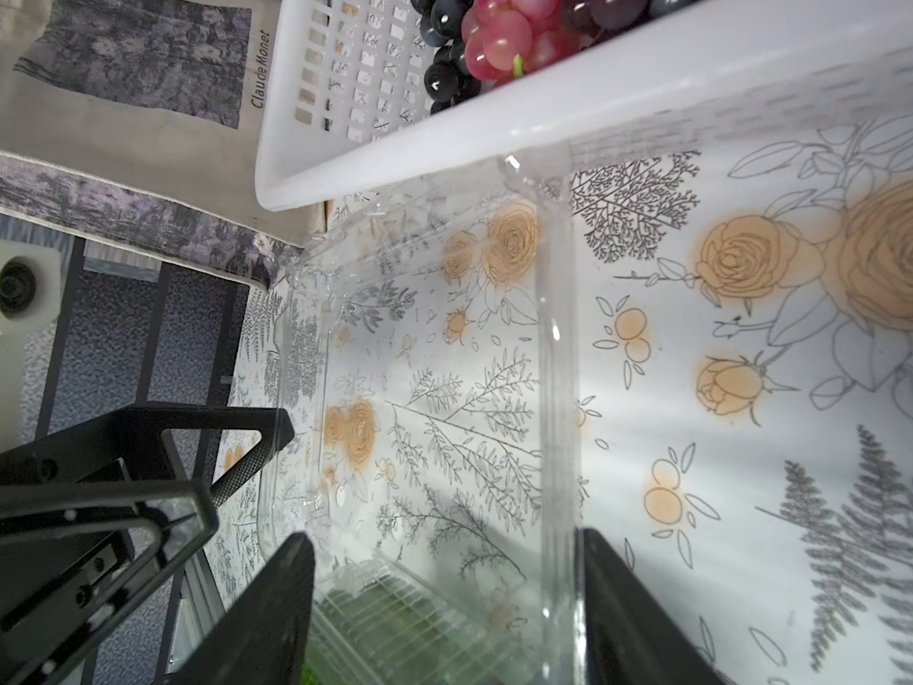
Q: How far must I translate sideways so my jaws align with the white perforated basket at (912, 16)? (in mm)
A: That's 49 mm to the right.
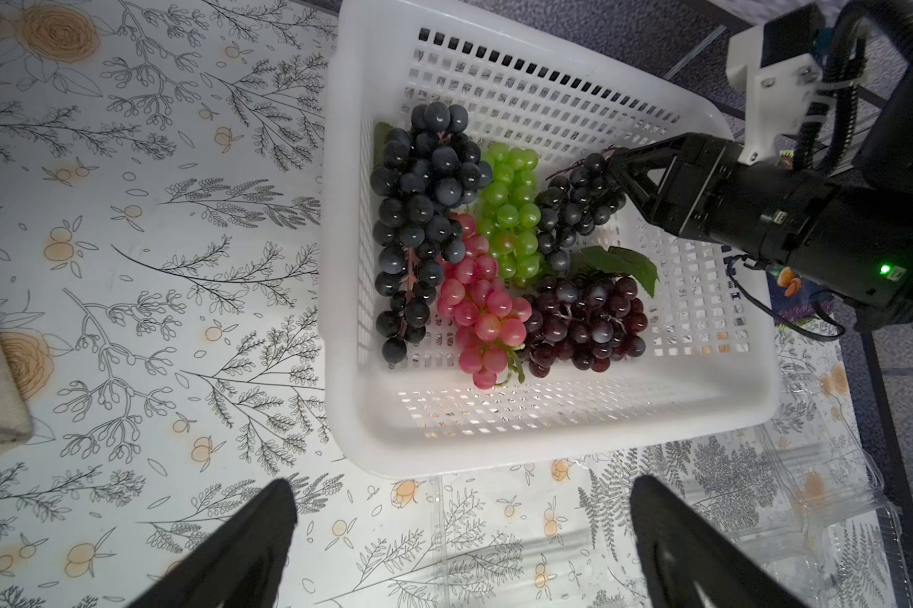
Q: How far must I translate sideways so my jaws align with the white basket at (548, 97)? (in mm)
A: That's 74 mm to the right.
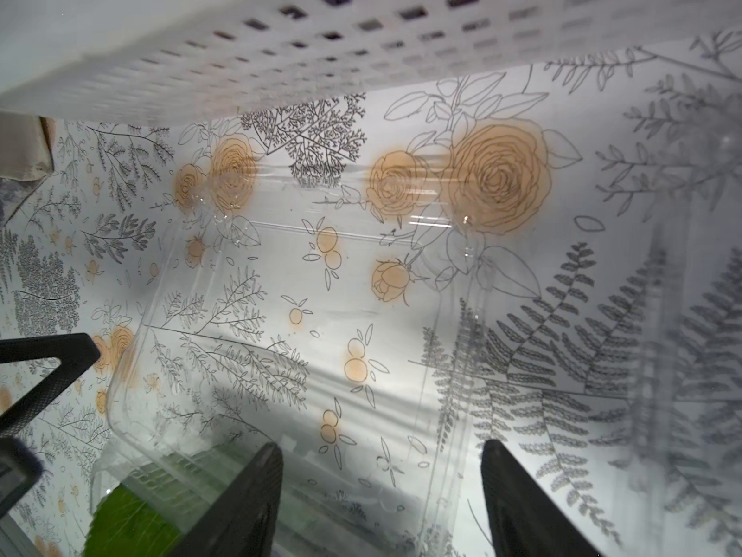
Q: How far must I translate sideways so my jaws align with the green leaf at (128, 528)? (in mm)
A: That's 113 mm to the left.
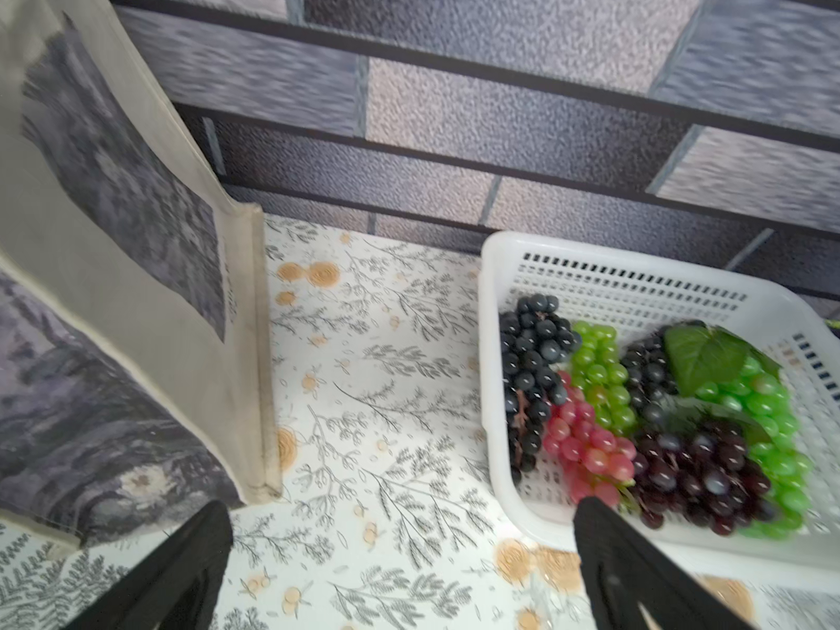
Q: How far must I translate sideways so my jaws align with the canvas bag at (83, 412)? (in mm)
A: That's 186 mm to the left.
